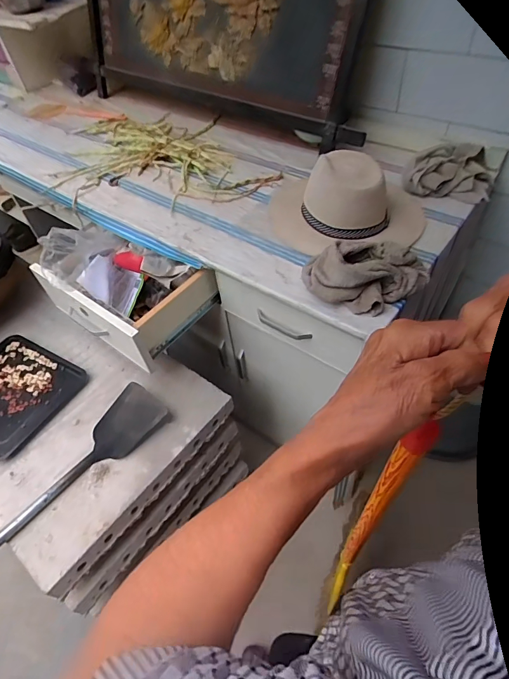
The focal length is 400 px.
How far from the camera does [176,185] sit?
1.01 meters

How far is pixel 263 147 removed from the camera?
1116mm

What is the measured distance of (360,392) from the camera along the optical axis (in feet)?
0.74

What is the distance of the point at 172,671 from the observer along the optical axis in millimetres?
180

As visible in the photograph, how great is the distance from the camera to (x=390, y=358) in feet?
0.75

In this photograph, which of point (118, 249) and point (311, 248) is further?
point (118, 249)

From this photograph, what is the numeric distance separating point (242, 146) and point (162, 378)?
70.1 centimetres

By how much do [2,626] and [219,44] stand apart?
1.75 metres

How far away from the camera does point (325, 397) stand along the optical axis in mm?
868

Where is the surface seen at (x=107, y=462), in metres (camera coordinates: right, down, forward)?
(-0.300, 0.252, 0.809)

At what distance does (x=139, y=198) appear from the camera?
3.342 ft

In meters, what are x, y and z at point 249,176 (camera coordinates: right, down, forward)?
(-0.012, -0.420, 1.017)

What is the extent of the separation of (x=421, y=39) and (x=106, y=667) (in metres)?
1.19

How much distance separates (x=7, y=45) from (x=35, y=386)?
4.096 feet

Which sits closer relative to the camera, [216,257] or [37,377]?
[216,257]

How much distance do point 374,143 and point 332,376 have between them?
67.0 centimetres

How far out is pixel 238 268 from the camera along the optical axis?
0.81 metres

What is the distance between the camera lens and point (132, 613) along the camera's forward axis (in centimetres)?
20.6

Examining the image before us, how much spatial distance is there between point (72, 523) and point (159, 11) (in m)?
1.32

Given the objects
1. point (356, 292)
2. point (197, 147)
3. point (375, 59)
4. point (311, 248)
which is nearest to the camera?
point (356, 292)

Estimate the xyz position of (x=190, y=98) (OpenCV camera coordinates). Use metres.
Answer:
(-0.191, -0.723, 1.186)

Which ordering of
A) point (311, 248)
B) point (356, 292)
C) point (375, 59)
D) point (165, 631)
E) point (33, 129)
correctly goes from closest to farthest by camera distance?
point (165, 631) → point (356, 292) → point (311, 248) → point (375, 59) → point (33, 129)

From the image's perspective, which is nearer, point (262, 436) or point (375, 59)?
point (375, 59)
